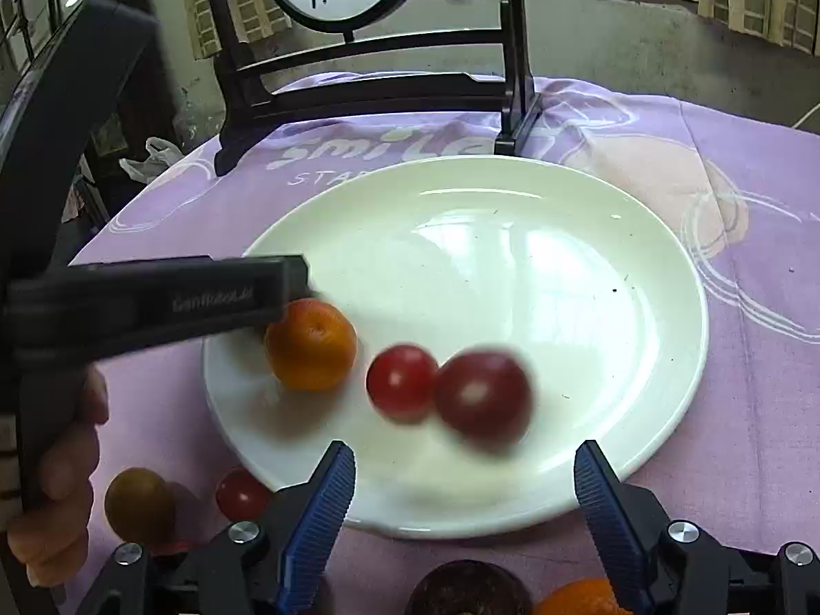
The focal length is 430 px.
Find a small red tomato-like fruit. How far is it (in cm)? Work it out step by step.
Position in the image: (401, 382)
Edge pixels: (395, 422), (405, 344)
Apparent size = √((405 - 395)² + (422 - 344)²) = 79 px
Physical size ≈ 3.2 cm
Depth = focal length · physical size / apparent size = 430 · 3.2 / 79 = 17.4 cm
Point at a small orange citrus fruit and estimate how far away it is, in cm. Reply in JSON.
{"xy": [309, 344], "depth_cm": 17.8}
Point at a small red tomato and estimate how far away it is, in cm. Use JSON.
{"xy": [242, 496], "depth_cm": 14.8}
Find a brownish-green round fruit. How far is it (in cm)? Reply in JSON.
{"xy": [139, 502], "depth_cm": 13.9}
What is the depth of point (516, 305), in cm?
22.4
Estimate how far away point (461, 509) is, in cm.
14.2
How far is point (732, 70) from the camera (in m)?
0.669
